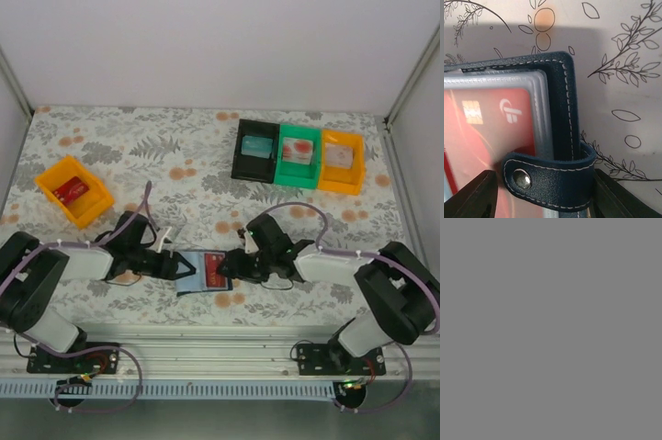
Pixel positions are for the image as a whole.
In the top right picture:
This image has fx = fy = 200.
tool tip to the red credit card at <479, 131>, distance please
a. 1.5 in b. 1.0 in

a.

